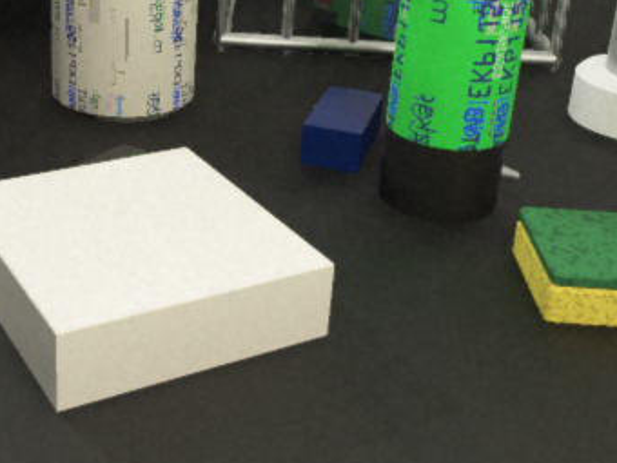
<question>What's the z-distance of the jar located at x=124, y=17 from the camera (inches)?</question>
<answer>Roughly 22.9 inches from the viewpoint.</answer>
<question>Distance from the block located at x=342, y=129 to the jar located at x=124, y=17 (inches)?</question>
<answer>5.5 inches</answer>
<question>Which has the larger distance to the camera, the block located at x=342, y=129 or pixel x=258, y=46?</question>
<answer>Pixel x=258, y=46 lies farther out.</answer>
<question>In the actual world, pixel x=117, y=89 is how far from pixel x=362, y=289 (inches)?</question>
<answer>About 8.4 inches apart.</answer>
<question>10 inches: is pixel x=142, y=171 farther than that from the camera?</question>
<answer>yes</answer>
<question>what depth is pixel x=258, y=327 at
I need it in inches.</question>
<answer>Pixel x=258, y=327 sits about 16.4 inches away.</answer>
